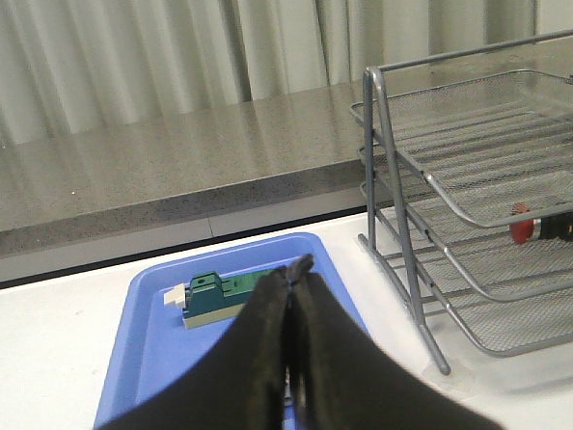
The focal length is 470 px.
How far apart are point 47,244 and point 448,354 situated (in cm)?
58.9

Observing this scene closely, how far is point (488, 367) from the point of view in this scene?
446 millimetres

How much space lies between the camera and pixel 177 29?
116.5 cm

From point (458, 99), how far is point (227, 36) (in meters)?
0.72

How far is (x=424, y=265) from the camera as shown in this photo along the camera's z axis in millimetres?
587

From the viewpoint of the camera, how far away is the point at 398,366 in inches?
2.84

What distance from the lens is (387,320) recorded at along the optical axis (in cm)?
52.9

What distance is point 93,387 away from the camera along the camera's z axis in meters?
0.52

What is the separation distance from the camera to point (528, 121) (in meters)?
0.56

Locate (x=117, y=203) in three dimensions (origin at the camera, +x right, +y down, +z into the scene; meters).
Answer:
(-0.260, -0.017, 0.731)

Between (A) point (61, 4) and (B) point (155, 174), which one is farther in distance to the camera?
(A) point (61, 4)

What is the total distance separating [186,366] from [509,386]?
0.32 m

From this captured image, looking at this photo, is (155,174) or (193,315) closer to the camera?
(193,315)

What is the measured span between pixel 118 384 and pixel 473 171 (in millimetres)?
412

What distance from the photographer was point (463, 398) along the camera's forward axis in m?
0.42

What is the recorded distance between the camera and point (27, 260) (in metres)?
0.74

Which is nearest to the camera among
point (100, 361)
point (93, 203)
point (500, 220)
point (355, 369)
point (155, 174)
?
point (355, 369)

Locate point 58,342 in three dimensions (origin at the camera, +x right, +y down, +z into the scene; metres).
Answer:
(-0.283, 0.158, 0.599)

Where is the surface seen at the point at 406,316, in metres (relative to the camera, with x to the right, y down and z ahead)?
(0.133, 0.112, 0.528)

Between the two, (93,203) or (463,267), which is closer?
(463,267)

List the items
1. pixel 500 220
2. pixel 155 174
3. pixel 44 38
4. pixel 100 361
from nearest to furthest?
pixel 500 220, pixel 100 361, pixel 155 174, pixel 44 38

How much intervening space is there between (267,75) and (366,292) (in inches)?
33.17

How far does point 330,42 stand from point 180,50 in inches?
15.30
